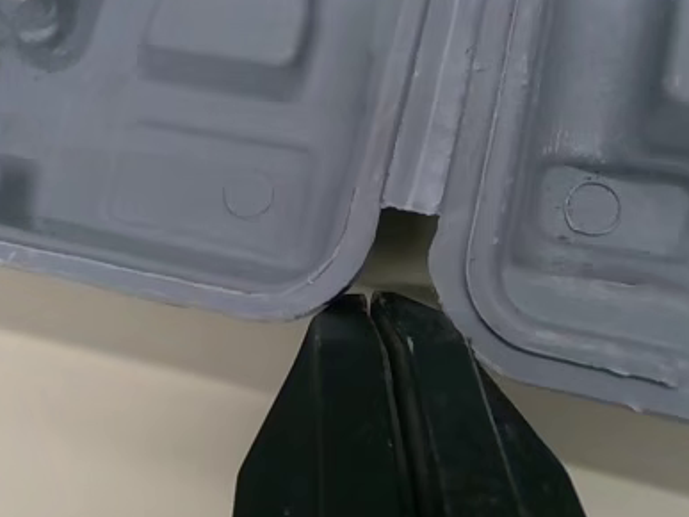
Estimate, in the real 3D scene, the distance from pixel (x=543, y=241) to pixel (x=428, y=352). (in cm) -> 2.8 cm.
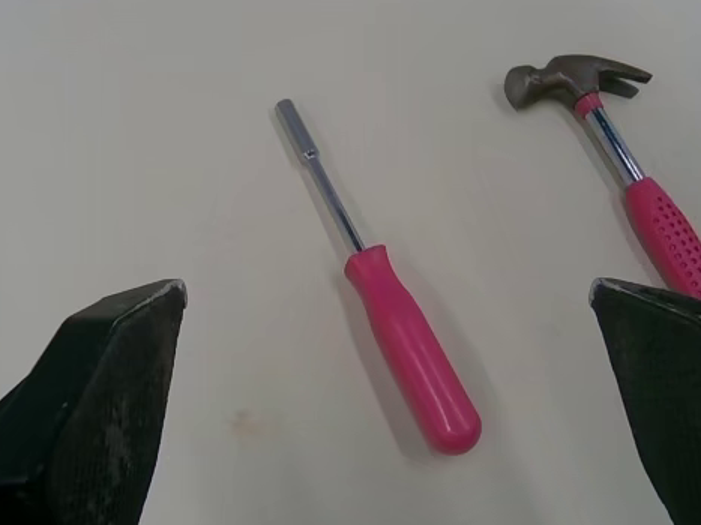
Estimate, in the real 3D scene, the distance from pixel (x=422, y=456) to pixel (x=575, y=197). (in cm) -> 14.4 cm.
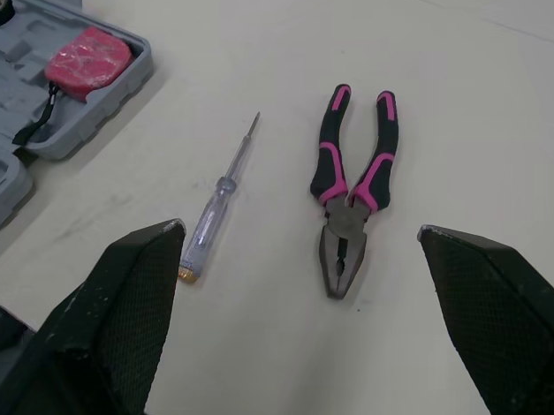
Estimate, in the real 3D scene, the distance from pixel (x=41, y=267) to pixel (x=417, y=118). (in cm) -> 26.9 cm.
